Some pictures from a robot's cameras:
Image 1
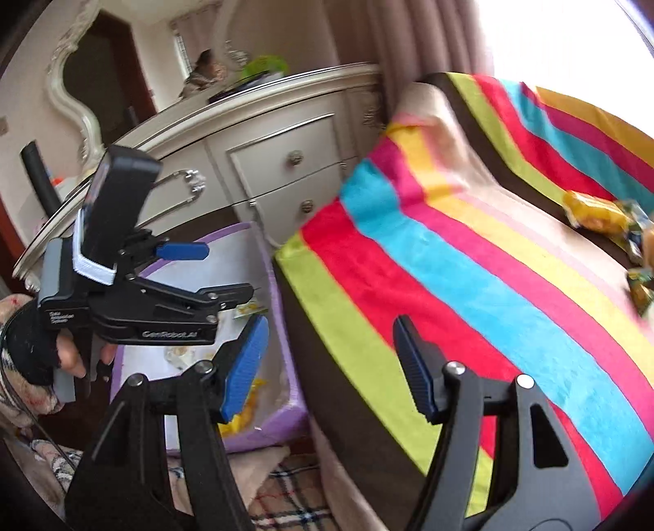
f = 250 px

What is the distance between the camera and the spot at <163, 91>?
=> 2.162 m
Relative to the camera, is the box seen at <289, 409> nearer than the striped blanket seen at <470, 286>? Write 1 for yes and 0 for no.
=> 1
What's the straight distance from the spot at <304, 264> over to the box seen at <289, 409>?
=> 0.170 m
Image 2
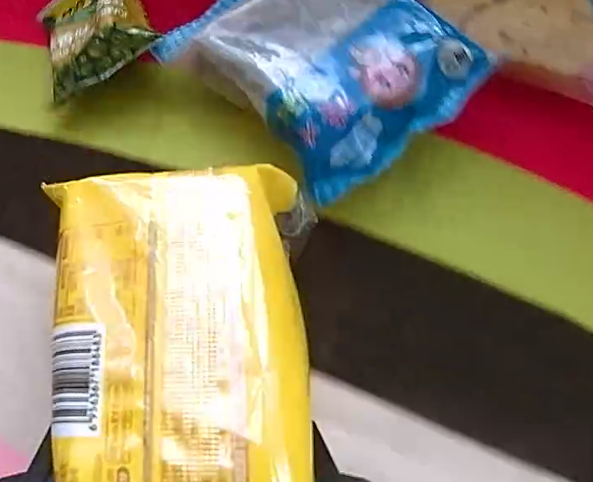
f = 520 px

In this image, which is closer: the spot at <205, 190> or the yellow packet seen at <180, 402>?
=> the yellow packet seen at <180, 402>
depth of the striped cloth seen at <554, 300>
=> 0.139 m
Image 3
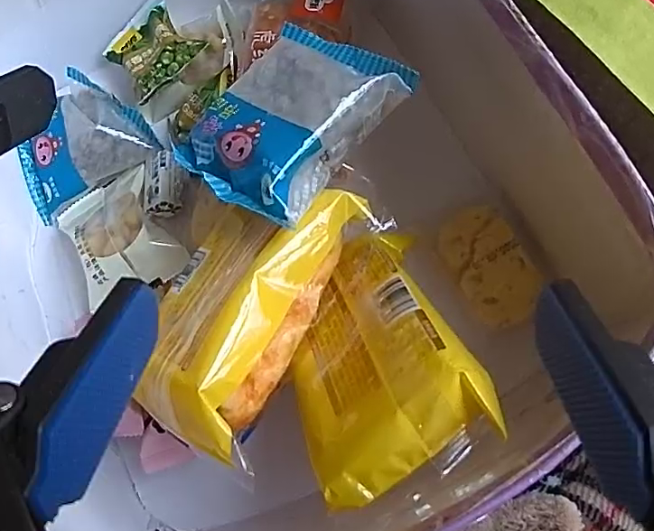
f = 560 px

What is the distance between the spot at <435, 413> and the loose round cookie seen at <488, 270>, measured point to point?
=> 0.101 m
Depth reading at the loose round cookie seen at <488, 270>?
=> 0.252 m
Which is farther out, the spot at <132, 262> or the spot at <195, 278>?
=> the spot at <132, 262>
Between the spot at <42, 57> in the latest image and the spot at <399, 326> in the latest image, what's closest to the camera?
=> the spot at <399, 326> in the latest image
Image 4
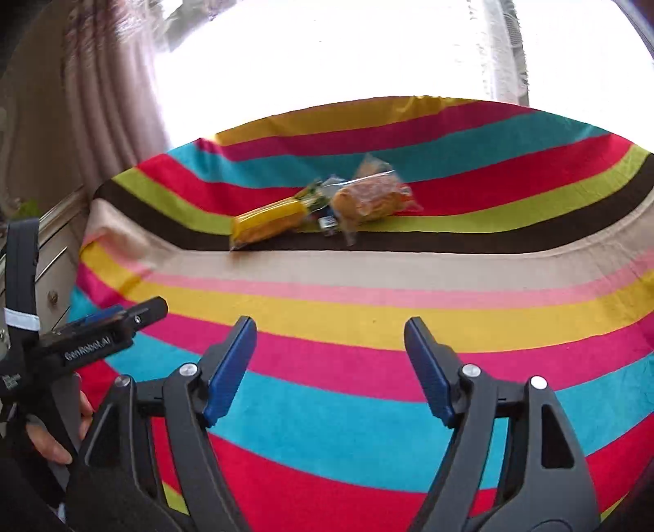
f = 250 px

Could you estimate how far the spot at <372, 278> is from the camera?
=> 0.254 m
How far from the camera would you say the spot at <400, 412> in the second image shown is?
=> 0.129 m
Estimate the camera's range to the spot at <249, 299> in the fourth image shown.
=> 0.260 m
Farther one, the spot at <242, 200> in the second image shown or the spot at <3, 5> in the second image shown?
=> the spot at <3, 5> in the second image shown
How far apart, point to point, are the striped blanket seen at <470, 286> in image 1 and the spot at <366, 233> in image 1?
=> 0.142 m
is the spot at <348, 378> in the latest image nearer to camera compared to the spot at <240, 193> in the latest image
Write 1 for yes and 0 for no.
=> 1
